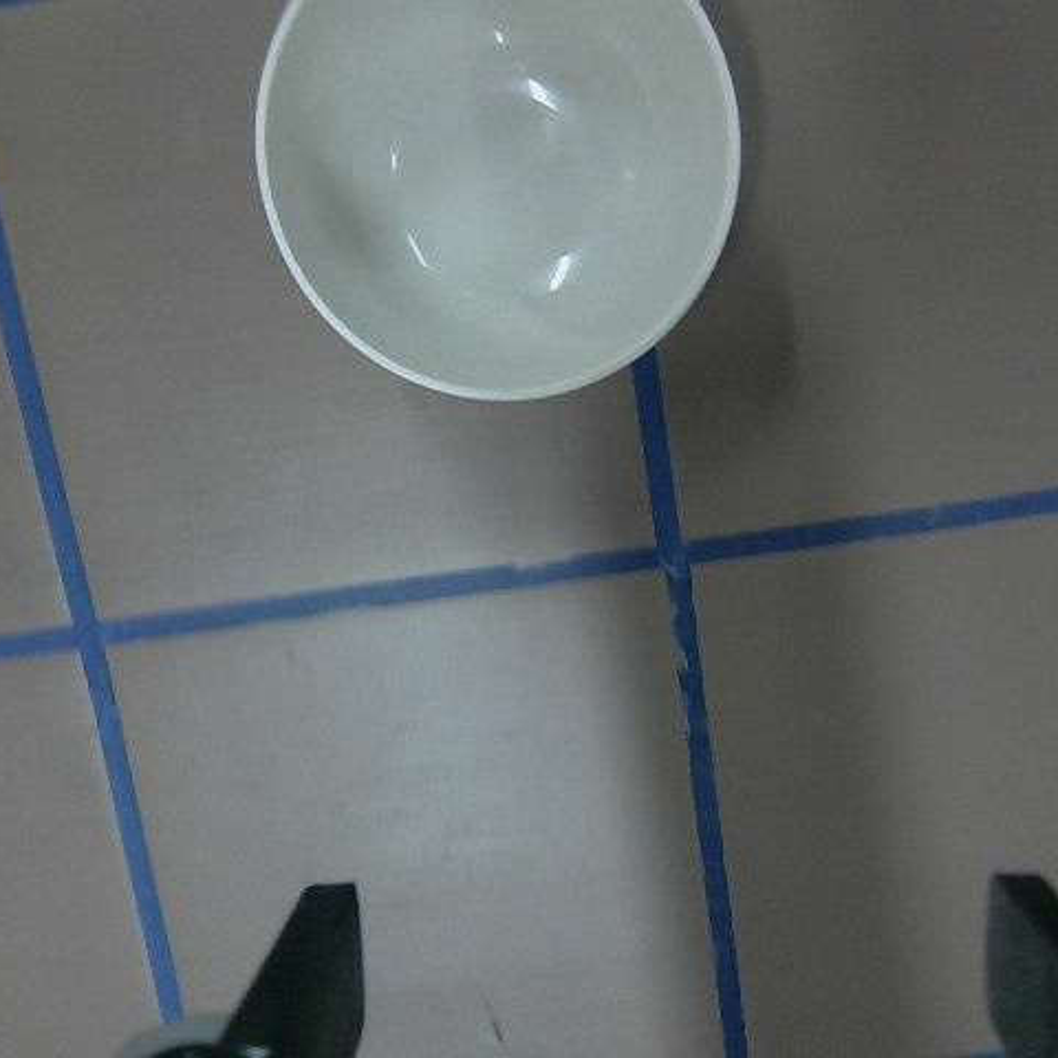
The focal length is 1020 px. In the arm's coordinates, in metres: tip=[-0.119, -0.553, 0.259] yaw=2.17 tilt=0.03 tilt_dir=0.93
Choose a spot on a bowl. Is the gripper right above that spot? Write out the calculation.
Bowl: pixel (501, 177)
Going straight down, the gripper lands at: (617, 587)
Error right in the image: about -0.040 m
Error up in the image: about 0.159 m
Image right, in the arm's axes = (cos(yaw), sin(yaw)) = (cos(2.17), sin(2.17)) = (-0.564, 0.826)
Image up, in the arm's axes = (-sin(yaw), cos(yaw)) = (-0.826, -0.564)
Move = error right * image right + error up * image up = -0.040 * (-0.564, 0.826) + 0.159 * (-0.826, -0.564) = (-0.109, -0.123) m
Goal = tip + move = (-0.119, -0.553) + (-0.109, -0.123) = (-0.228, -0.676) m
Distance to move = sqrt((-0.109)^2 + (-0.123)^2) = 0.164 m
Lined up (within 0.02 m)? 0.164 >= 0.02, so no
